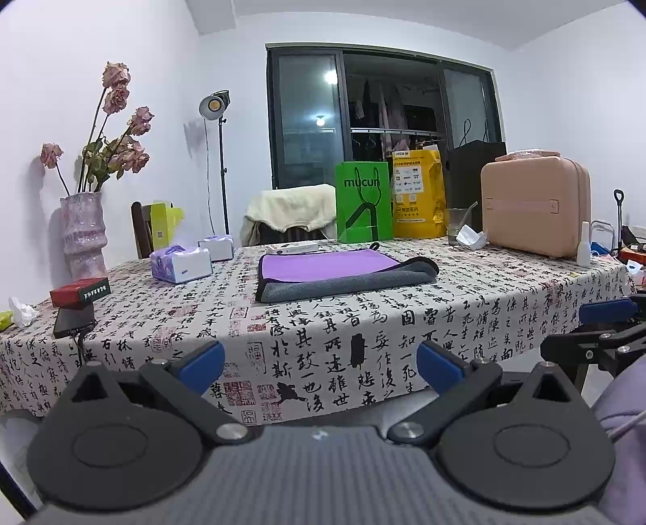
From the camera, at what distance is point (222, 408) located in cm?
33.7

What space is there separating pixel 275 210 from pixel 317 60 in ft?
5.26

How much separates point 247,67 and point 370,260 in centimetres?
229.5

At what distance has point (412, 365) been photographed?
37.0cm

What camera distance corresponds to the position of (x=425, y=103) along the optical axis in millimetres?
3402

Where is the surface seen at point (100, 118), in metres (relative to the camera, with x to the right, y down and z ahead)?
(-0.761, -0.518, 0.731)

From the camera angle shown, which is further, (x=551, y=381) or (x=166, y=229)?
(x=166, y=229)

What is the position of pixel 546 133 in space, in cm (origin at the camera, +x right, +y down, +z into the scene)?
(246.9, -149.8, 238.0)

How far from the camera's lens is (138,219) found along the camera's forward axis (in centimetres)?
106.8

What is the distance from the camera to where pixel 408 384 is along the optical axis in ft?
1.20

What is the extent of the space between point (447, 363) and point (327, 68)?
2.82 m

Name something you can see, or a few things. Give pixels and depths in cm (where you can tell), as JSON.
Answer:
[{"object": "table", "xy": [464, 322], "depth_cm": 37.4}, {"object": "towel", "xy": [344, 272]}, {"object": "tissue box", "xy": [181, 265], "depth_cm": 57.6}, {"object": "pink case", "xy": [532, 205], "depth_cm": 57.7}]

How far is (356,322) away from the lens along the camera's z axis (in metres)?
0.35

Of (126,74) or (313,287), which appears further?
(126,74)

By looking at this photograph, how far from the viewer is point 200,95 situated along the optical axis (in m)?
2.02

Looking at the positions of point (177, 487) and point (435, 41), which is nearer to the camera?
point (177, 487)

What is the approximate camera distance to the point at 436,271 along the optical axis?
18.60 inches

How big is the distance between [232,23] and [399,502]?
2.94 meters
